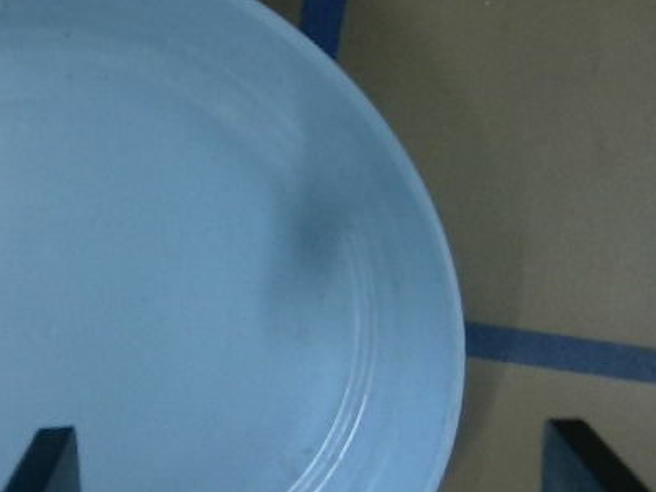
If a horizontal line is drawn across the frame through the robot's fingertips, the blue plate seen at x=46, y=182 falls above it.
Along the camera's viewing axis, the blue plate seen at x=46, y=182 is 7.2 inches out.
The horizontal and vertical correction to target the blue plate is 2.4 inches left and 2.1 inches up.
